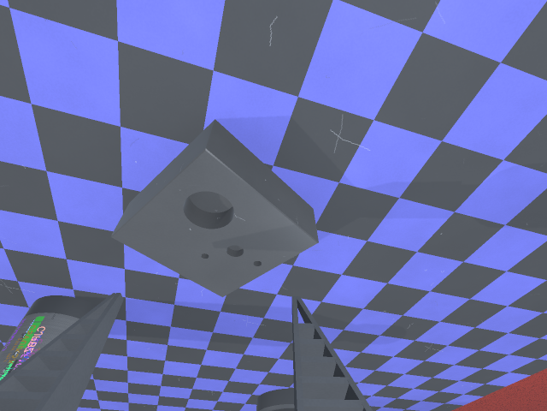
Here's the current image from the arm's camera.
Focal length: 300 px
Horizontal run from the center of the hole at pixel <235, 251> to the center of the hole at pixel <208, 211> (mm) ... 31 mm
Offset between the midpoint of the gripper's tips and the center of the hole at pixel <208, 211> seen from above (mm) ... 24 mm
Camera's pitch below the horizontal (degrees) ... 49 deg
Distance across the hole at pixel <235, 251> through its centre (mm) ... 10 mm
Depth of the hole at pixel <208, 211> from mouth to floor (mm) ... 12 mm
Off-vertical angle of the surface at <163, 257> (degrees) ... 90 deg
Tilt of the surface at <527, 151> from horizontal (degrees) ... 0 deg
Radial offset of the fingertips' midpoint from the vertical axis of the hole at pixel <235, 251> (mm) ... 11 mm
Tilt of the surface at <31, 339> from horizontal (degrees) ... 90 deg
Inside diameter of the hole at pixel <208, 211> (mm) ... 24 mm
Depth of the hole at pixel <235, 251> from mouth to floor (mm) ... 5 mm
